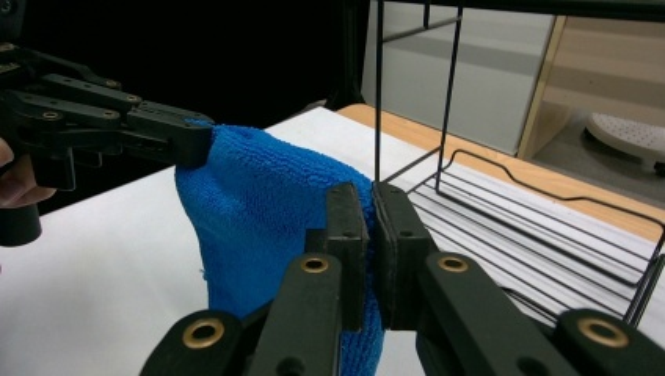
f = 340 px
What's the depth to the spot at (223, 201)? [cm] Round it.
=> 17 centimeters
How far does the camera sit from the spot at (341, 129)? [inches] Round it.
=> 22 inches
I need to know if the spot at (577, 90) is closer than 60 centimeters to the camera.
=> nope
